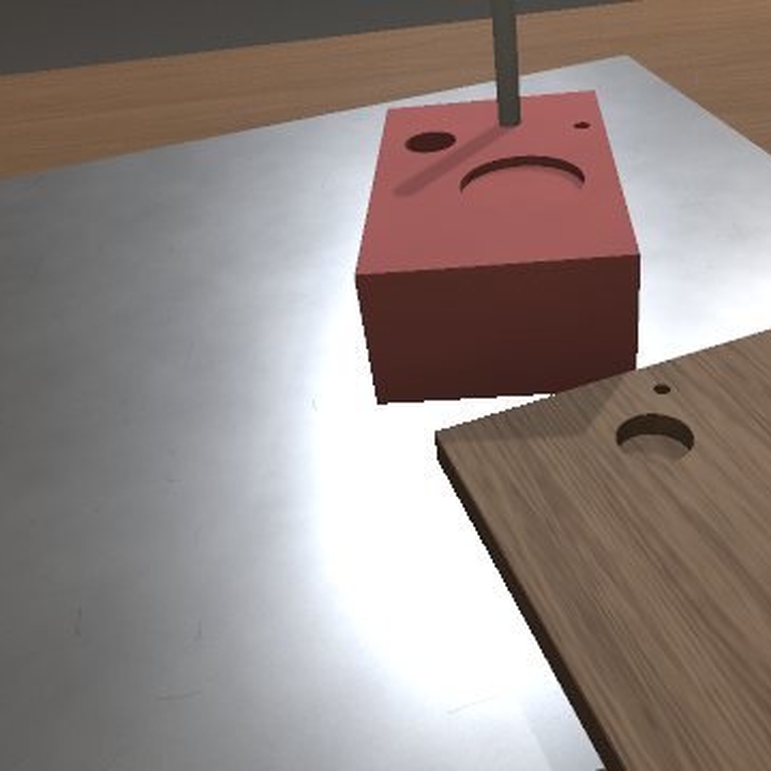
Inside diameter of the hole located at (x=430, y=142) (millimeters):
20
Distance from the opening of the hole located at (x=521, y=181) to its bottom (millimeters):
4
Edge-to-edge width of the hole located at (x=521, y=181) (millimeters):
44
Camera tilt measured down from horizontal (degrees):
37
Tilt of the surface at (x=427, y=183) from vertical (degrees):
90
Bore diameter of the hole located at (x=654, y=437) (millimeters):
23
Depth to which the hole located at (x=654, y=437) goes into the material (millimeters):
8
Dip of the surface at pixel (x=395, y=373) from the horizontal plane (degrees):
90
